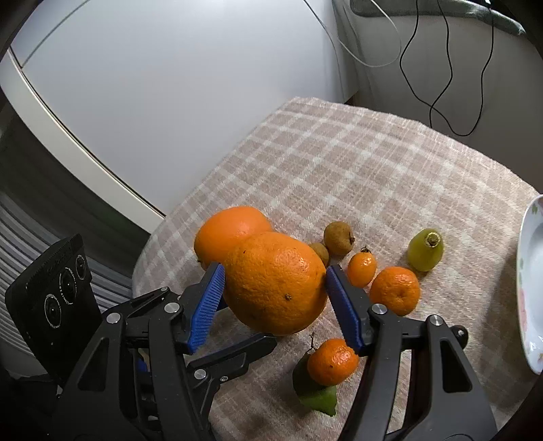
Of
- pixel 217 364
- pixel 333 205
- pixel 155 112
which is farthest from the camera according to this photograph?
pixel 155 112

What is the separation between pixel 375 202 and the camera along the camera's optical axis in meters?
0.192

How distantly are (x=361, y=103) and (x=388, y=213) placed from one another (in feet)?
1.775

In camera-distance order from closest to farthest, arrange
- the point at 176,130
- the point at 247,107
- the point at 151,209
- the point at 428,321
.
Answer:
the point at 428,321, the point at 176,130, the point at 151,209, the point at 247,107

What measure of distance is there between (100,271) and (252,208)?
0.490 metres

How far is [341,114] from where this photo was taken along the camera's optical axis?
0.282m

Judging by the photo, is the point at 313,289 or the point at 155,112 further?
the point at 155,112

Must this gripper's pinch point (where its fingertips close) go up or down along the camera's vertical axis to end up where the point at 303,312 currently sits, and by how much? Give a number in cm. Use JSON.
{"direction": "down", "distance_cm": 2.2}

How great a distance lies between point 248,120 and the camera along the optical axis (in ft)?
1.202

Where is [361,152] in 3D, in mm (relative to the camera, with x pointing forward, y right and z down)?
(230, 107, -74)

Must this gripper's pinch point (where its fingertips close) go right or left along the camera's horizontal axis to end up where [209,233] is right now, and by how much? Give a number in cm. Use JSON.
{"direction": "left", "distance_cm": 5.6}

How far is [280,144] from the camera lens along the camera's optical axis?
0.980ft

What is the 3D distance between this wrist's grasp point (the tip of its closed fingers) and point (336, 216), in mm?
102

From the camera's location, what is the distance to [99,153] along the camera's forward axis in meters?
0.222

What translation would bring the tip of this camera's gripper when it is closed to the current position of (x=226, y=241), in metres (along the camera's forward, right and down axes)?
(0.037, -0.039, -0.014)

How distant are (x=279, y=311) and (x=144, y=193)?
1.003ft

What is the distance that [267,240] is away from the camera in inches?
4.84

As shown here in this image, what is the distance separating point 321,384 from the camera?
0.347ft

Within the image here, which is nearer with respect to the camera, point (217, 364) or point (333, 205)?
point (217, 364)

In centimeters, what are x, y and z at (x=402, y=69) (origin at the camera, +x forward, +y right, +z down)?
(33.8, 31.2, -34.9)

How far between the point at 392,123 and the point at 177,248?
34.5 cm

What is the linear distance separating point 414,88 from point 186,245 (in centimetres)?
58.9

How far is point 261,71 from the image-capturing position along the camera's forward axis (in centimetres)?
32.8

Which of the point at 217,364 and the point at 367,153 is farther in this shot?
the point at 367,153

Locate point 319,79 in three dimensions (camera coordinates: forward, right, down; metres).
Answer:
(0.420, 0.112, -0.323)

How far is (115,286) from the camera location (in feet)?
1.368

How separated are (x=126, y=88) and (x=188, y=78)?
0.100 m
